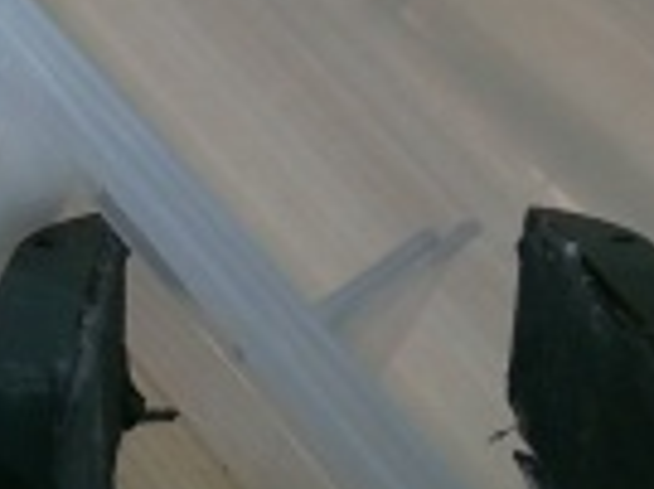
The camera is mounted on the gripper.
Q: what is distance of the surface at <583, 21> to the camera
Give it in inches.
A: 8.0 inches
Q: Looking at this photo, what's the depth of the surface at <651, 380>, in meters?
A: 0.077 meters
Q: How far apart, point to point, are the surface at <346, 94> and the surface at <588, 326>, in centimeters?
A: 11.1 centimeters
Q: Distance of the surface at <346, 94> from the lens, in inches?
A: 7.6 inches
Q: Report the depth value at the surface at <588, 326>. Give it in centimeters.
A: 8.8 centimeters
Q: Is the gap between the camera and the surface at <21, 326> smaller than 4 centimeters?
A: No
